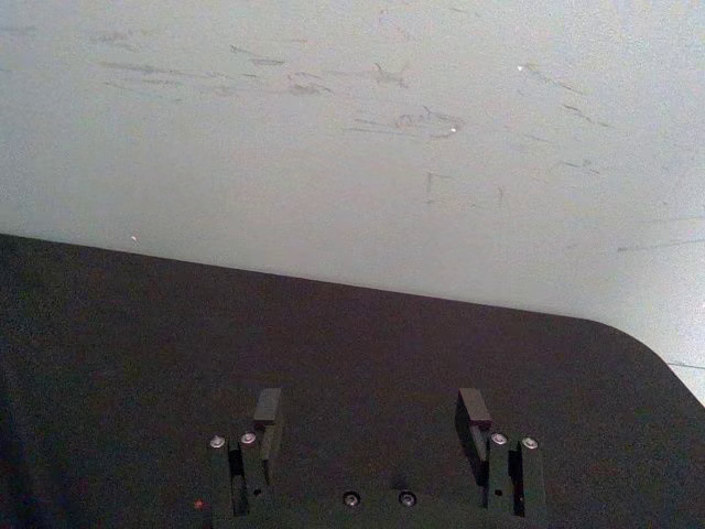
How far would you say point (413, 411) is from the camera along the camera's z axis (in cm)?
28.5

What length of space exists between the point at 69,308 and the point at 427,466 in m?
0.270

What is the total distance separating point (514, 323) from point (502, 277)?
0.044 metres

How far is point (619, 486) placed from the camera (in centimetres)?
26.3

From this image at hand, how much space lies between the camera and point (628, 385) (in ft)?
1.119

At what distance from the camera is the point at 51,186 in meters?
0.369

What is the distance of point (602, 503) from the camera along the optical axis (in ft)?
0.825

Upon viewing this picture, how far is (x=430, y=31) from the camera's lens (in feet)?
0.995

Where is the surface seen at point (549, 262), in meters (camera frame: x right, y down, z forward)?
(0.181, -0.002, 0.392)

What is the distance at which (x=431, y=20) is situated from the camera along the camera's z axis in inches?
11.82

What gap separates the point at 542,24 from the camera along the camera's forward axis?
0.299 meters

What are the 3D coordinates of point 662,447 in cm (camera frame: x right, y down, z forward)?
(21.4, 12.5, 29.4)

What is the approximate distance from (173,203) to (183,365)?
0.155 m

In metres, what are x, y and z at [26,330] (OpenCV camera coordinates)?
(-0.217, 0.044, 0.288)

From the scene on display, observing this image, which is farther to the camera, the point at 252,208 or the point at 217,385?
the point at 252,208

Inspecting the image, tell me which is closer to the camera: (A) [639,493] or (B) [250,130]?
(A) [639,493]

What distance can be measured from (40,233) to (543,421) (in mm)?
447

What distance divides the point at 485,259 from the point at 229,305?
22.6cm

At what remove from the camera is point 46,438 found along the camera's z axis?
8.98 inches

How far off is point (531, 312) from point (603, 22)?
0.785 feet

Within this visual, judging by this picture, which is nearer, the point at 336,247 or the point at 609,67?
the point at 609,67
